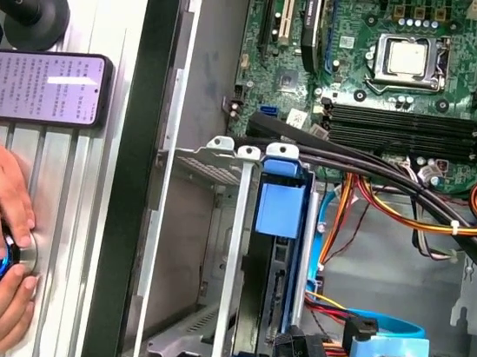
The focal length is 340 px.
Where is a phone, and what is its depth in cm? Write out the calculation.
Location: (53, 89)
Opposite edges: (53, 125), (57, 52)
Span in the image = √((57 - 53)² + (125 - 52)²) = 73 px
True span ≈ 8.0 cm
Distance = focal length × true span / span in the image = 340 × 8.0 / 73 = 37.3 cm
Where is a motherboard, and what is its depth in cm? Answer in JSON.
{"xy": [400, 80], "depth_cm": 31.3}
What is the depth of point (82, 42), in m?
0.378
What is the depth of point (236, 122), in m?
0.332
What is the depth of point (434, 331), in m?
0.313
